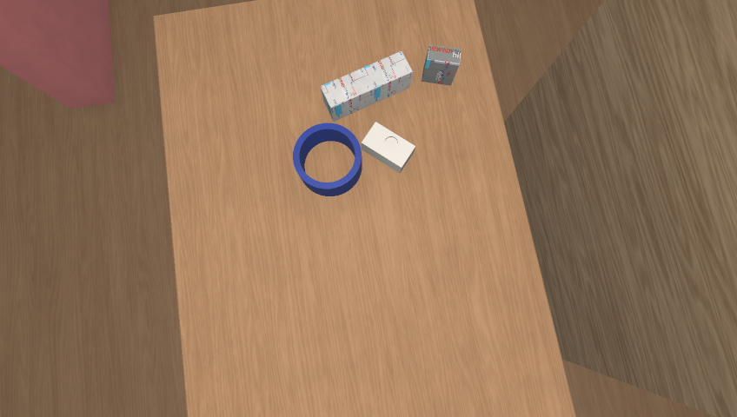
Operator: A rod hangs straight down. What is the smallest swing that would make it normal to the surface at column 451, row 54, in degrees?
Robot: 0
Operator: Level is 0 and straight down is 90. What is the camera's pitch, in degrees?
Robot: 79
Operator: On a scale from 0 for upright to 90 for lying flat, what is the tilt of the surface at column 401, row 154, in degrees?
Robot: 90
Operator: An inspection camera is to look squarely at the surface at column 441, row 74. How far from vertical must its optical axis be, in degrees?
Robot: 90
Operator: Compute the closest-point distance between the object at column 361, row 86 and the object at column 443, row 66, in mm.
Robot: 21
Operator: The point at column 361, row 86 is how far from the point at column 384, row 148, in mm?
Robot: 92
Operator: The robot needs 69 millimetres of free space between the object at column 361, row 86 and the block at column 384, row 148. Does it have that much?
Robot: no
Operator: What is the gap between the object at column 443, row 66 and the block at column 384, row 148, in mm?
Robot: 103
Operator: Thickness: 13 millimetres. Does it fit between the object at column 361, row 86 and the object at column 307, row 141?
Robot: yes
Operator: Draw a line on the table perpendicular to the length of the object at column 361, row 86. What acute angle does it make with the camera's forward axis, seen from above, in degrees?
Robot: 25
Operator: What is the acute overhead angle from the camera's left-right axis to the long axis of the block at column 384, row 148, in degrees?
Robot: 33
